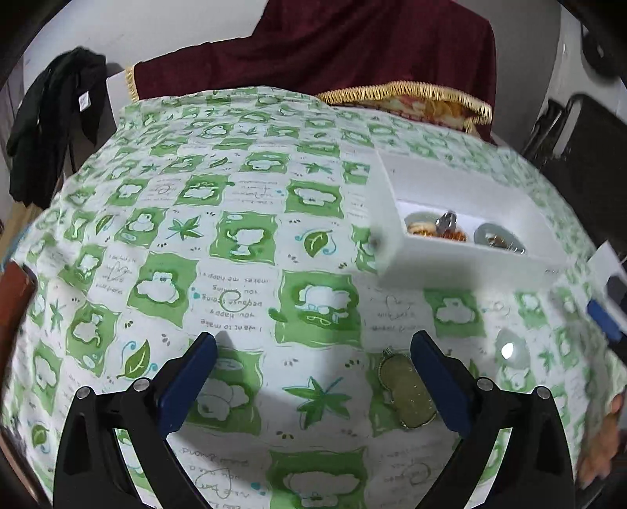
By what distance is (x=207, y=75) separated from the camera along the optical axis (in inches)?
11.08

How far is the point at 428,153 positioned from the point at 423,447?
0.327 m

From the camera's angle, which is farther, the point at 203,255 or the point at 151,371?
the point at 203,255

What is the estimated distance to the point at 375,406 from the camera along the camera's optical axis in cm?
10.1

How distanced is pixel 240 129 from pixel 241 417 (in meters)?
0.316

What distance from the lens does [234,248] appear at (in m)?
0.148

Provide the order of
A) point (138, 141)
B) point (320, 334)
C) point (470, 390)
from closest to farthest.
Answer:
point (470, 390), point (320, 334), point (138, 141)

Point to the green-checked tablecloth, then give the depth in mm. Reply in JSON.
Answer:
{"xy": [235, 274], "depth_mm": 136}

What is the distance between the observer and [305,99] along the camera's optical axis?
0.347 meters

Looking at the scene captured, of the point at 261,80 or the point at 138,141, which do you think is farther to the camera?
the point at 261,80

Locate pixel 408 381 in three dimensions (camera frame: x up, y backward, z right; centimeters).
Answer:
(-6.1, -11.0, 5.0)

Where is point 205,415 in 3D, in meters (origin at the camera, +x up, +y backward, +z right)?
(-0.069, -0.088, -0.051)

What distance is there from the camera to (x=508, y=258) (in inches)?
4.67

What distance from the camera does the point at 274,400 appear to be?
0.098m

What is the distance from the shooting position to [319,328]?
0.123 meters

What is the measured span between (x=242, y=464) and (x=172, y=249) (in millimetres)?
135

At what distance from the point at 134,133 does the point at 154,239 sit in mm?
320

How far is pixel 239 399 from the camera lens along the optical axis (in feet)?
0.314
